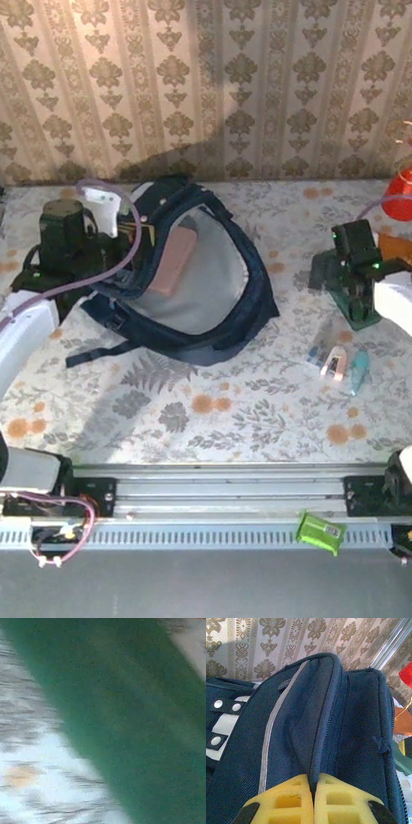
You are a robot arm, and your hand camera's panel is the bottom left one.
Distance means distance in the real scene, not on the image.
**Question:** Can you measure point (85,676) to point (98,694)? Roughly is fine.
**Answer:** about 1 cm

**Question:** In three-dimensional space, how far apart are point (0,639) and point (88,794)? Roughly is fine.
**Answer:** about 10 cm

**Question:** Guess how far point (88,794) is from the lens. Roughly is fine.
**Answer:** about 19 cm

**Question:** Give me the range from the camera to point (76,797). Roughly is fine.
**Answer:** about 19 cm

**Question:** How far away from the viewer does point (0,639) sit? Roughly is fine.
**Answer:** about 20 cm

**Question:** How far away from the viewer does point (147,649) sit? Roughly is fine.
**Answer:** about 17 cm

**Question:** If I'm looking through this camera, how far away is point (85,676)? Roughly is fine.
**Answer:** about 17 cm

